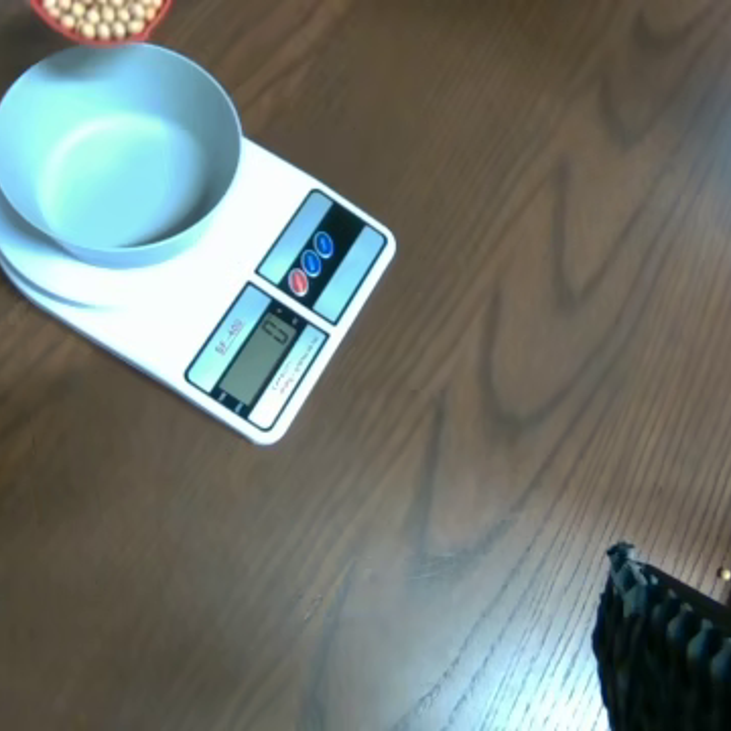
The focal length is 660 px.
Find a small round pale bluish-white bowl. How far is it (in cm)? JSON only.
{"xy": [116, 122], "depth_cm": 36.5}
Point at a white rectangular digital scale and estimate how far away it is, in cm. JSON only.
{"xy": [230, 317], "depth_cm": 36.4}
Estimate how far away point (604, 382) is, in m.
0.404
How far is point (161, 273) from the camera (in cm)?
35.1
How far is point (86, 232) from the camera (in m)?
0.351
